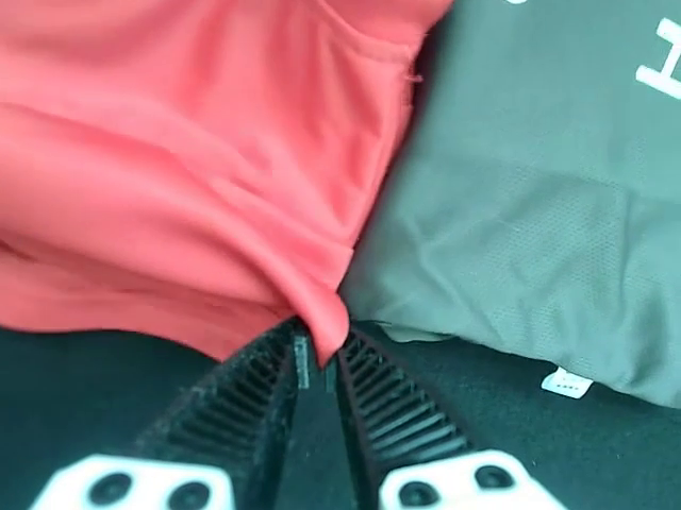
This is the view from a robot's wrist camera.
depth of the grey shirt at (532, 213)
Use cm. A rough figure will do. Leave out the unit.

14

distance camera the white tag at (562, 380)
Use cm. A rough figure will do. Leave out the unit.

17

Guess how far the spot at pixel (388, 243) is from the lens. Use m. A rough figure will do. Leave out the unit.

0.13

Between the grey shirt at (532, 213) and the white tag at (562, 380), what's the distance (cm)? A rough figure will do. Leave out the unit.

7

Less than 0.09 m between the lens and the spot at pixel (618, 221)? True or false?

False.

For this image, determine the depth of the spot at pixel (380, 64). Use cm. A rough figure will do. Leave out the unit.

13

